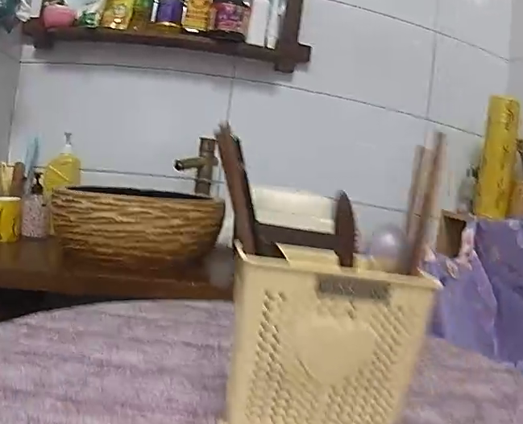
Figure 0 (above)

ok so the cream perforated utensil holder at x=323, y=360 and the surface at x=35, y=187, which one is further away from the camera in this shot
the surface at x=35, y=187
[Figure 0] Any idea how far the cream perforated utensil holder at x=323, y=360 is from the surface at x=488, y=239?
1.072 m
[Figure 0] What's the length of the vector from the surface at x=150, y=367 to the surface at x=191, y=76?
1.012 m
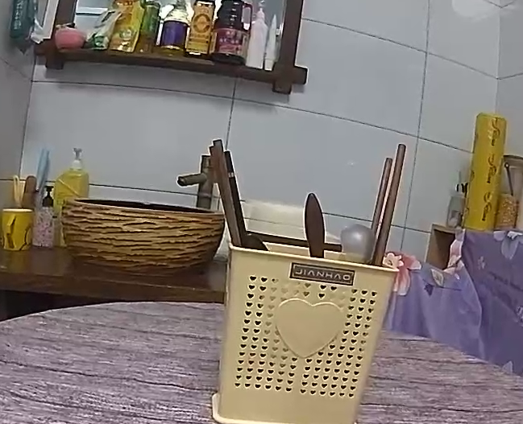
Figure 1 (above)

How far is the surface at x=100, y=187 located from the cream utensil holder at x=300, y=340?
1.120 m
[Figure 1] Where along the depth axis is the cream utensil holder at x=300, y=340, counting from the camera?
0.400 m
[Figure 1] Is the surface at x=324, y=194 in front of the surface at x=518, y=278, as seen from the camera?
no
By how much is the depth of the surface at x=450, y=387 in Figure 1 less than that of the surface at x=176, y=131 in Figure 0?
0.771 m
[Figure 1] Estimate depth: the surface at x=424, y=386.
0.561 m
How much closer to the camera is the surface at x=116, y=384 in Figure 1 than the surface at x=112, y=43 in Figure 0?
0.832 m
